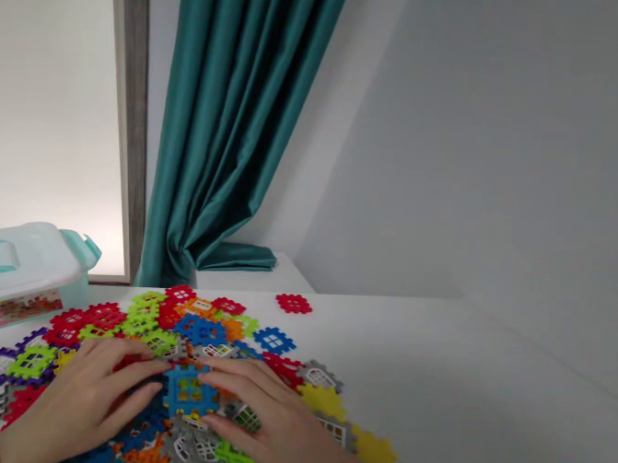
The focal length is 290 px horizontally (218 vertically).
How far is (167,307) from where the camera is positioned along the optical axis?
44.8 centimetres

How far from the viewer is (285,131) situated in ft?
2.76

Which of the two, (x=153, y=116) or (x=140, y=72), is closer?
(x=140, y=72)

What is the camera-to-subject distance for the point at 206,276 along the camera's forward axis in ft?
3.16

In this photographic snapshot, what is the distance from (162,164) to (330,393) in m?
0.77

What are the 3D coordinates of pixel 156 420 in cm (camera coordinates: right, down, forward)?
(-14.9, 27.0, 27.4)

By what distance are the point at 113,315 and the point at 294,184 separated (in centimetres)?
92.9

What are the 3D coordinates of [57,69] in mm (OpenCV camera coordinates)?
(-755, -712, 686)

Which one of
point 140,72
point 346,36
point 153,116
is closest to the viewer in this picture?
point 140,72

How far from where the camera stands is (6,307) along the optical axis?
11.07 inches

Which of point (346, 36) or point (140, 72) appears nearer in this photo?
point (140, 72)

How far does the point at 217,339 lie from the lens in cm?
39.3

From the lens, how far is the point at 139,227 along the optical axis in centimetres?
100.2

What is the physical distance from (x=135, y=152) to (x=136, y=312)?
29.29 inches

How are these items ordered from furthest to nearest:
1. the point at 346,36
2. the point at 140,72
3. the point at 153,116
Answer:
the point at 346,36 → the point at 153,116 → the point at 140,72

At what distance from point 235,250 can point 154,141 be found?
0.65 metres

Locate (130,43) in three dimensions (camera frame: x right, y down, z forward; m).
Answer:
(-0.447, -0.691, 0.655)

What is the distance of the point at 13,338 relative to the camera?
0.937 feet

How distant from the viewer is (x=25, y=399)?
223 millimetres

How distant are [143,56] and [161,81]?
10.1cm

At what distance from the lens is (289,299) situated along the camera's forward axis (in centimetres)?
58.7

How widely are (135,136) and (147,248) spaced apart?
523 millimetres
